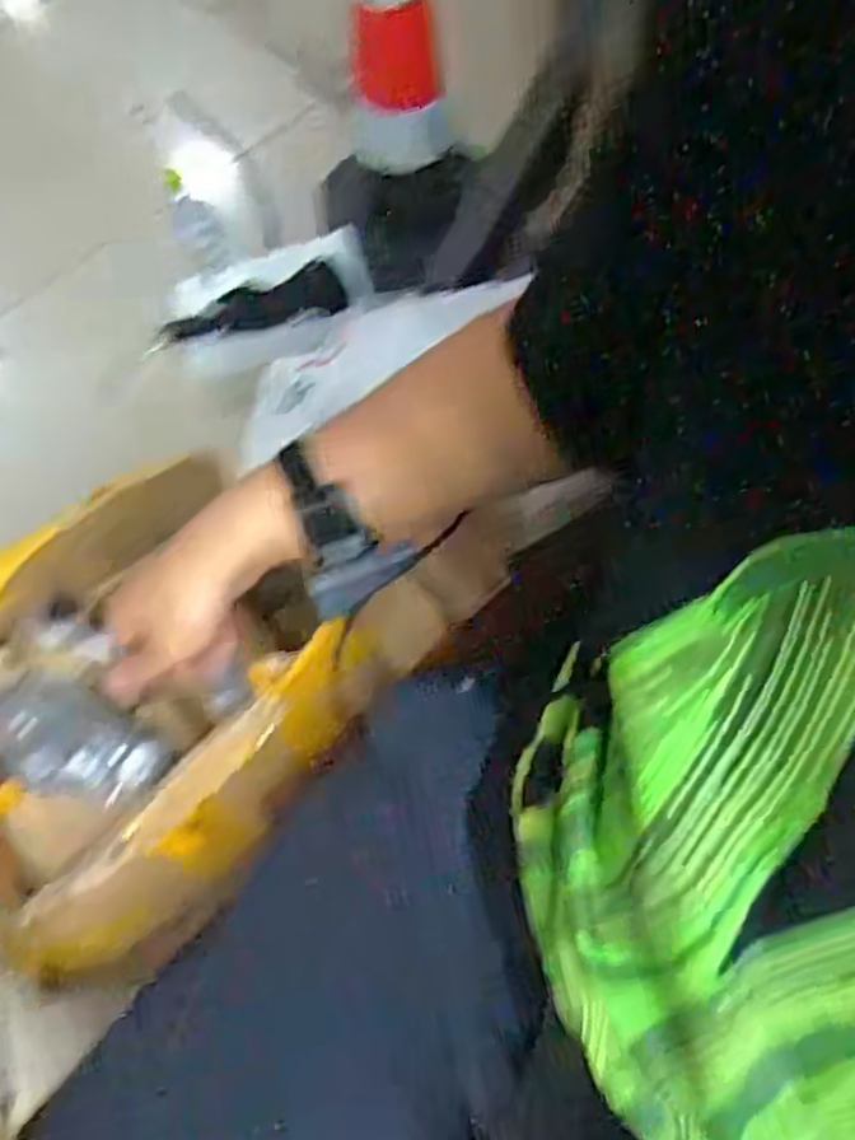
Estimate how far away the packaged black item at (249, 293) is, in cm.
138.8
